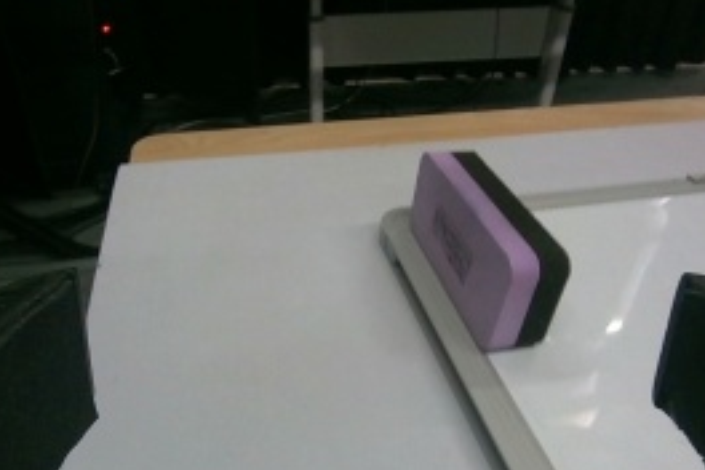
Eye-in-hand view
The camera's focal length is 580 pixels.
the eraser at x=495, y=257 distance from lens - 24.2 cm
